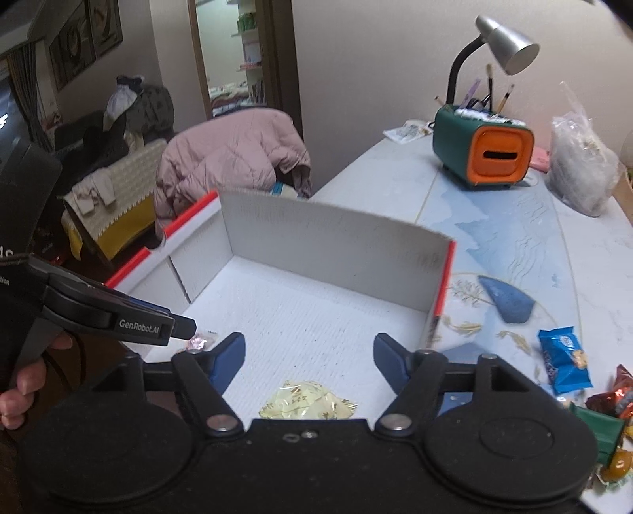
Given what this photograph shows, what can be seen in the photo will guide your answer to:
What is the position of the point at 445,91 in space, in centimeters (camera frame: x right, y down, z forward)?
(46.1, -60.7, 79.3)

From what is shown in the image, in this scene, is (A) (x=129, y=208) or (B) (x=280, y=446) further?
(A) (x=129, y=208)

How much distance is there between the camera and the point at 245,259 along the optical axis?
399 mm

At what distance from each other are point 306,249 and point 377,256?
0.08 m

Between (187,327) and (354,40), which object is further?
(354,40)

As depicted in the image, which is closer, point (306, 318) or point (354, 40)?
point (306, 318)

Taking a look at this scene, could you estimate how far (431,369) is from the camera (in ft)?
0.26

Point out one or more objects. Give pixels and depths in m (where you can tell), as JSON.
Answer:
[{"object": "pink padded jacket", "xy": [233, 158], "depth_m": 0.861}, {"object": "silver lamp", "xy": [502, 40]}, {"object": "blue snack packet", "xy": [563, 360]}, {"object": "yellow-trimmed seat", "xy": [114, 213], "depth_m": 1.347}, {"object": "yellow wrapped snack", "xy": [306, 404], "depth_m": 0.204}, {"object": "clear plastic bag", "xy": [581, 167]}]

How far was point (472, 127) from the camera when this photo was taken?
0.42m

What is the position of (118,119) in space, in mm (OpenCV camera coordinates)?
(-1201, -939, 1377)

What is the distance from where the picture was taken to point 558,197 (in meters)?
0.49

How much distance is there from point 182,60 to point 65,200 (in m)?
1.13

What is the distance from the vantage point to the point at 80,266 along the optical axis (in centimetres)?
149.1

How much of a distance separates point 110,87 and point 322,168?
1.95 metres

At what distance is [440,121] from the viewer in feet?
1.66

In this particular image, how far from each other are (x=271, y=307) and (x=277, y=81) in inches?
103.41

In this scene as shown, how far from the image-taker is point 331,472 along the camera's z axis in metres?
0.04

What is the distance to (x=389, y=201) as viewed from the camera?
0.49m
